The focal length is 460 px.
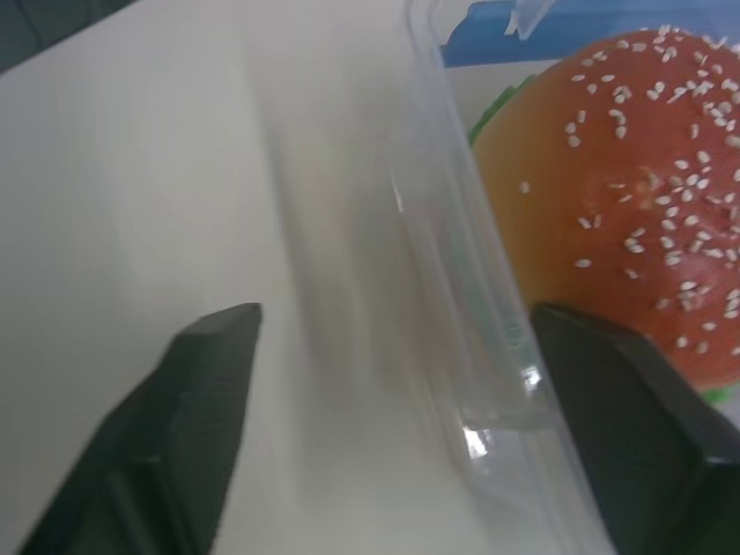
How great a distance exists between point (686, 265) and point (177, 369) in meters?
0.09

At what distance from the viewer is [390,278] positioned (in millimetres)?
134

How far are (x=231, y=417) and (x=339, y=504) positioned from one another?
51 mm

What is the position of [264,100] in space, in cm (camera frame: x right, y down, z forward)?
(-3.4, -5.8, 14.6)

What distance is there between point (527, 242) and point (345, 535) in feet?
0.28

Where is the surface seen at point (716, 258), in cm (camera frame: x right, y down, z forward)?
(6.6, -0.4, 8.6)

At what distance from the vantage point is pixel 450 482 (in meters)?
0.12

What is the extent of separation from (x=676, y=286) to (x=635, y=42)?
0.06 m

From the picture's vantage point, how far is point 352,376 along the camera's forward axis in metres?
0.13

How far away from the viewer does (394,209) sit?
0.459 ft

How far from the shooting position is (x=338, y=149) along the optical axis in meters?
0.14

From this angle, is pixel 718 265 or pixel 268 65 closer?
pixel 718 265

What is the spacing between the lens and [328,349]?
0.415ft

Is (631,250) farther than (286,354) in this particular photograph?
No

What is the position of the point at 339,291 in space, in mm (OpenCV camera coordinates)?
(-9, 4, 131)

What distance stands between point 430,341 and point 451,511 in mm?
45

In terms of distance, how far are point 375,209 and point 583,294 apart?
6.8 centimetres

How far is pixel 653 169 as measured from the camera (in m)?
0.09

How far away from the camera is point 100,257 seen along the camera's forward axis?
0.403ft

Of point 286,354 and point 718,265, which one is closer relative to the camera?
point 718,265

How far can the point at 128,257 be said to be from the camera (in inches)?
4.89
